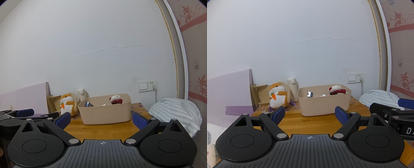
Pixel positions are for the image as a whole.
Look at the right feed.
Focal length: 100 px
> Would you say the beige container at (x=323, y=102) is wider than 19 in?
no
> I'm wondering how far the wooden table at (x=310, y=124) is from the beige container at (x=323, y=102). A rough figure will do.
13 cm
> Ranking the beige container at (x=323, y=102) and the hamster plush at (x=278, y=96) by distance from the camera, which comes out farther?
the hamster plush
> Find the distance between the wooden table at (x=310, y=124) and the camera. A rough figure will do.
44 cm
